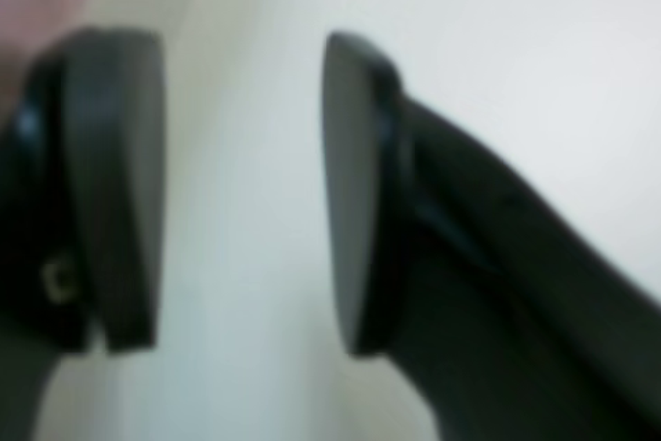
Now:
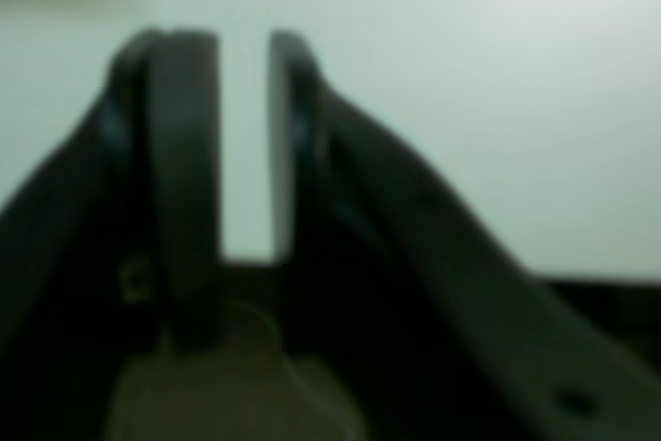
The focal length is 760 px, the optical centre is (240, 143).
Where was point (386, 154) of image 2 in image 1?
on the gripper
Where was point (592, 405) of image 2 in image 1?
on the gripper
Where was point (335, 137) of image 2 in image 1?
on the gripper
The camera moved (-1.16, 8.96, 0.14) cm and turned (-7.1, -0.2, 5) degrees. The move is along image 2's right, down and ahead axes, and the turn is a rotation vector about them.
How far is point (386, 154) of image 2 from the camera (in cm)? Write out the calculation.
Same point in image 1: it moves with the camera, so can't triangulate
Estimated depth: about 8.9 cm
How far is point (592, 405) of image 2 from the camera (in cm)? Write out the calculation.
Same point in image 1: it moves with the camera, so can't triangulate
Estimated depth: about 5.7 cm
